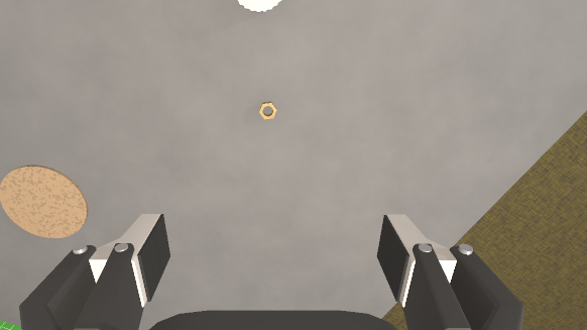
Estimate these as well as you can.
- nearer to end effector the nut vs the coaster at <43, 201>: the nut
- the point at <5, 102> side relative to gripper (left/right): left
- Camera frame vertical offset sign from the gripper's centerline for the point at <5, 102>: up
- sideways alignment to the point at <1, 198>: left: 12 inches
